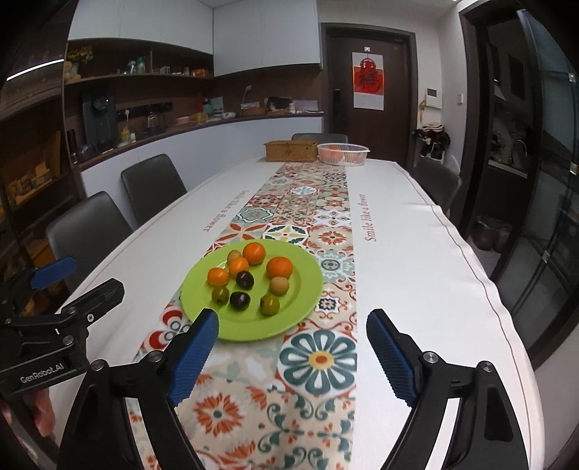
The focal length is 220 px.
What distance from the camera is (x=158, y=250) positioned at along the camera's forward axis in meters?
0.457

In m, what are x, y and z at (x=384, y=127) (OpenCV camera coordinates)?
(1.010, -1.339, 2.045)

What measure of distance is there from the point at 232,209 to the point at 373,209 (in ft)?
1.300

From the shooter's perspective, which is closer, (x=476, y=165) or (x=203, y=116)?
(x=476, y=165)

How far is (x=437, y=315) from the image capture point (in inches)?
10.93

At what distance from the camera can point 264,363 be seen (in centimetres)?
24.1

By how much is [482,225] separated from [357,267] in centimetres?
198.1

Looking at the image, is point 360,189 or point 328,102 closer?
point 360,189

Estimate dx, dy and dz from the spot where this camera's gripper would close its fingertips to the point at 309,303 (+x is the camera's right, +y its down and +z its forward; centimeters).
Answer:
(2.1, 3.7, 16.4)

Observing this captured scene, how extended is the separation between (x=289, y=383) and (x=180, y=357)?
0.618ft

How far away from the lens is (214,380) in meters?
0.219

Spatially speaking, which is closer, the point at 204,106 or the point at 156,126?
the point at 156,126

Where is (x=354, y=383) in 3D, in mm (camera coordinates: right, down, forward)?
(69, 152, 213)

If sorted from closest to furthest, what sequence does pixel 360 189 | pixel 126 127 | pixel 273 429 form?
pixel 273 429, pixel 360 189, pixel 126 127

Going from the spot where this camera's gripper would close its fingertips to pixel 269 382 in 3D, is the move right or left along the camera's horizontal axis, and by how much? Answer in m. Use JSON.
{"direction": "left", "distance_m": 0.028}

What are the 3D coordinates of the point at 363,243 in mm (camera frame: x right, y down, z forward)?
(145, -11, 443)

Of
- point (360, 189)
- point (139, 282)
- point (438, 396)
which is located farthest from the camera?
point (360, 189)

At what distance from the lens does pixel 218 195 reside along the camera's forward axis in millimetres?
727

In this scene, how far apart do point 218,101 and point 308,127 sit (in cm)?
112.5

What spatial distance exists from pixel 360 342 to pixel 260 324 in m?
0.131

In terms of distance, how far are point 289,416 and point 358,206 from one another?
1.761 ft

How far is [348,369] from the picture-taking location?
0.752 ft

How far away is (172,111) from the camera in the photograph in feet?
5.159

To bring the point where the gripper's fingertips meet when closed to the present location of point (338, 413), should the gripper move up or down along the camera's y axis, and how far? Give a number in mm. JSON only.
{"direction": "down", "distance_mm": 137}

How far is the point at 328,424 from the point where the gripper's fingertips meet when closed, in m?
0.155

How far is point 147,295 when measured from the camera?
0.334m

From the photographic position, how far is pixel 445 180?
60.5cm
